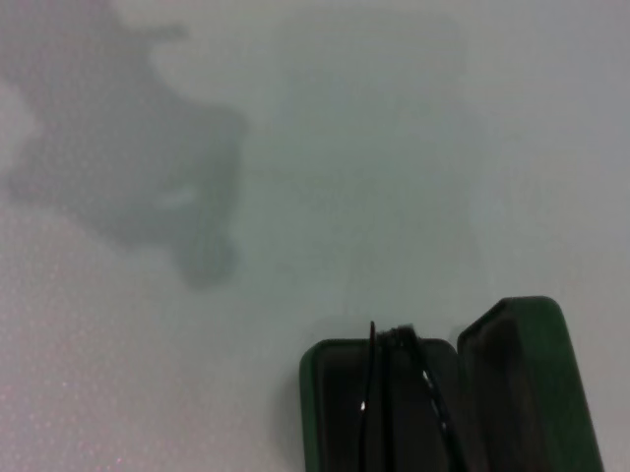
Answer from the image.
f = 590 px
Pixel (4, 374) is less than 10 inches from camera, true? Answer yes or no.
yes
